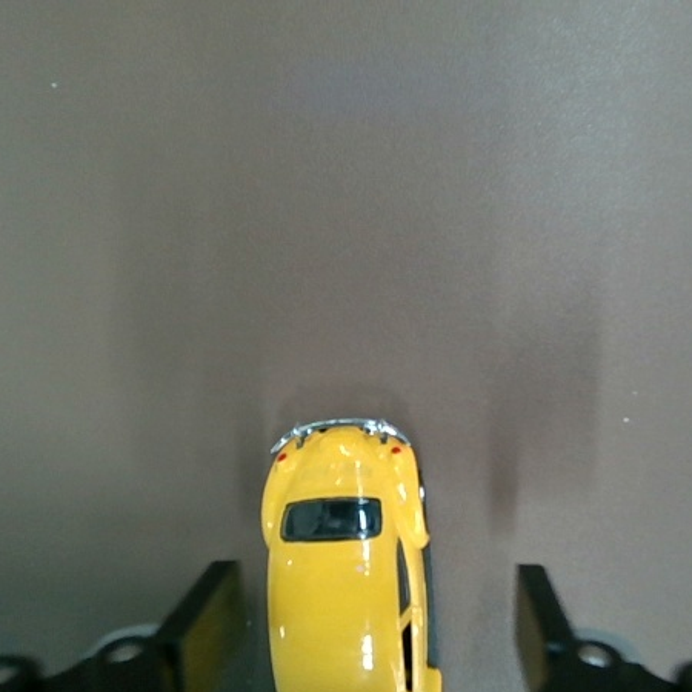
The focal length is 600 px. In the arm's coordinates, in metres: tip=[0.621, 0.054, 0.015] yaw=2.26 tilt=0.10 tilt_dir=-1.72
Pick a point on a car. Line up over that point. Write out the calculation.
Car: at (345, 592)
Where the gripper would land: (382, 588)
Offset right in the image ≈ -0.008 m
Offset up in the image ≈ 0.004 m
Image right, in the arm's axes = (cos(yaw), sin(yaw)) = (cos(2.26), sin(2.26)) = (-0.636, 0.772)
Image up, in the arm's axes = (-sin(yaw), cos(yaw)) = (-0.772, -0.636)
Move = offset right × image right + offset up × image up = -0.008 × (-0.636, 0.772) + 0.004 × (-0.772, -0.636) = (0.002, -0.009) m
New position = tip + move = (0.621, 0.054) + (0.002, -0.009) = (0.623, 0.045) m
Length of the move = √(0.002² + (-0.009)²) = 0.009 m
Already lined up (within 0.02 m)? 0.009 < 0.02, so yes
